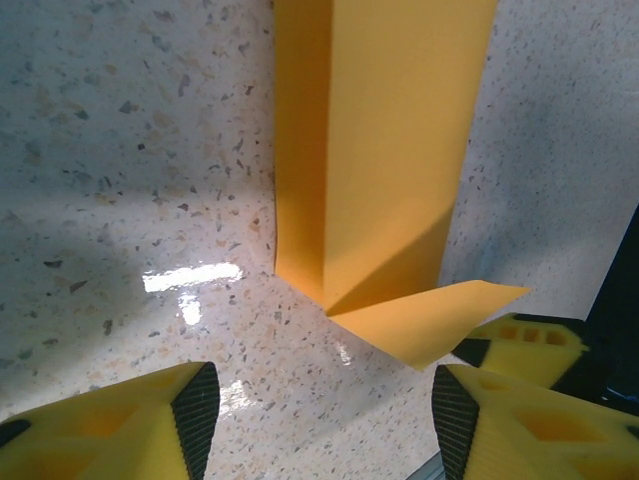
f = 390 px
Find out if the surface at (x=230, y=136) is farther than 20 cm from the camera
Yes or no?
Answer:
no
For the log: distance between the surface at (x=299, y=432) and the surface at (x=220, y=275)? (in centimetres) Leave out the unit.
Answer:
9.7
Along the viewing direction, how far away is the surface at (x=531, y=41)? (in centimetres) Leave out the unit.
Answer:
18.4
Does the surface at (x=299, y=432) lie farther from the camera than the surface at (x=165, y=307)? Yes or no?
Answer:
yes
From this vantage point, how far off is the surface at (x=220, y=275)? (in centimetres) Leave out the unit.
Answer:
11.4
Please report the distance between the lens and the surface at (x=152, y=194). (in centimetres) Leave out the unit.
Answer:
9.3
Judge whether the surface at (x=196, y=239) lies more than 8 cm away from the camera. Yes or no?
Answer:
yes
how far apart the surface at (x=230, y=136) and the surface at (x=196, y=239)
(in centimetres) Leave out the unit.
Answer:
2.9
